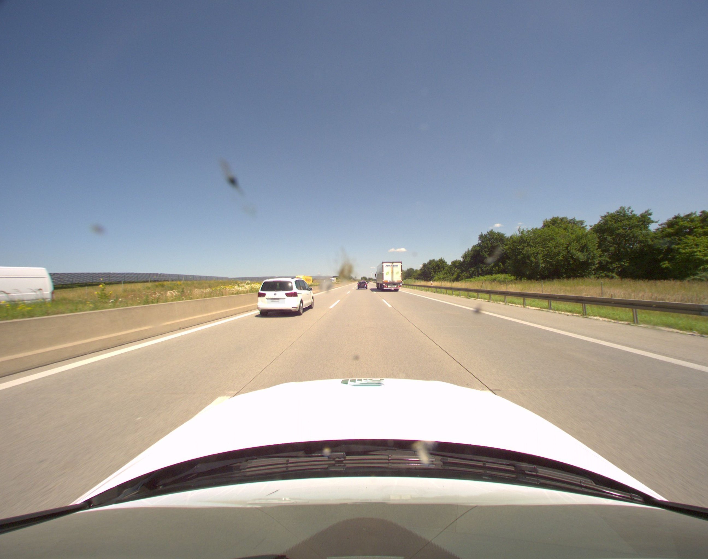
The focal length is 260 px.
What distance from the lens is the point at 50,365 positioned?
4992mm

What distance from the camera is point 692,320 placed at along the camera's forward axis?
8.10 metres

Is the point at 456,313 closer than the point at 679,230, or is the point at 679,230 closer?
the point at 456,313

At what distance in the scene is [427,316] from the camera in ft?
35.8

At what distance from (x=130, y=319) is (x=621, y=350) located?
11.5 metres

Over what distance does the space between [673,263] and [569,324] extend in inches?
1290

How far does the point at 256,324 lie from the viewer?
30.9 feet

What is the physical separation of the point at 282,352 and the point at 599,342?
7.12m

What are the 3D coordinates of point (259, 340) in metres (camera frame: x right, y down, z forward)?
(-2.61, 1.61, 6.94)

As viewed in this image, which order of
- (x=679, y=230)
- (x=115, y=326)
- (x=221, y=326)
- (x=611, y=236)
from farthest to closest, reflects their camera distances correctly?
(x=611, y=236) > (x=679, y=230) > (x=221, y=326) > (x=115, y=326)

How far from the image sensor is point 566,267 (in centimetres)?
3241

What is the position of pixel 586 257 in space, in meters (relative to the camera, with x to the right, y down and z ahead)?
(27.30, -2.42, 31.85)

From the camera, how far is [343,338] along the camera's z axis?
6970 millimetres

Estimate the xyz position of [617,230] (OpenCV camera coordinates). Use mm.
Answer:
(32085, -5840, 32855)

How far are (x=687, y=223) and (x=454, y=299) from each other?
29.8 metres

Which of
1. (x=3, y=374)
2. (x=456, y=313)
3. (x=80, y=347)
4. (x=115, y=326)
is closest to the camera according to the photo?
(x=3, y=374)

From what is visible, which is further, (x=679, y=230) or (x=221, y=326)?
(x=679, y=230)

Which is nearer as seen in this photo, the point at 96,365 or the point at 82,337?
the point at 96,365

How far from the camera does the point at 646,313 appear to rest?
33.4 ft

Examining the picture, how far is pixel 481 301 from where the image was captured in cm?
1734

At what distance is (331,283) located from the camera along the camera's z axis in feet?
179

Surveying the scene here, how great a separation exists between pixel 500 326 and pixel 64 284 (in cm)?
1888

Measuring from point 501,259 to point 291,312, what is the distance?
189 ft
